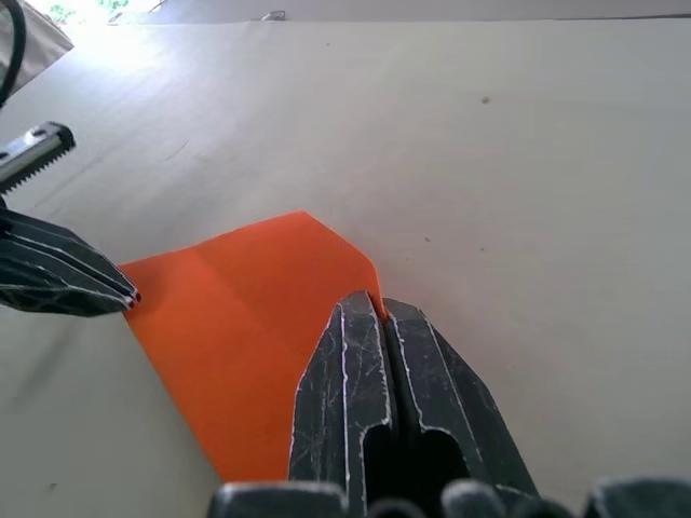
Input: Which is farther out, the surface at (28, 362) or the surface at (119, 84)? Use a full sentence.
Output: Out of the surface at (28, 362) and the surface at (119, 84), the one further from the camera is the surface at (119, 84).
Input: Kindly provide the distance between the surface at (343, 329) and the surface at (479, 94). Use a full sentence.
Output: Measured point to point, the surface at (343, 329) and the surface at (479, 94) are 6.1 inches apart.
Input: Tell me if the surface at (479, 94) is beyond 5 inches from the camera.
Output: Yes
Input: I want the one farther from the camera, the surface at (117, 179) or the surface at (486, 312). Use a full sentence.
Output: Of the surface at (117, 179) and the surface at (486, 312), the one sitting further away is the surface at (117, 179).
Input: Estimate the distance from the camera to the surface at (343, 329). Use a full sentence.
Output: The distance from the camera to the surface at (343, 329) is 3.0 inches.
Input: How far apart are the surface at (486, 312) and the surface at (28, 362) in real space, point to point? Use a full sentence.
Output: The actual distance between the surface at (486, 312) and the surface at (28, 362) is close to 7.9 inches.
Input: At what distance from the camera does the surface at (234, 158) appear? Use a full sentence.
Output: The surface at (234, 158) appears at a camera distance of 9.4 inches.
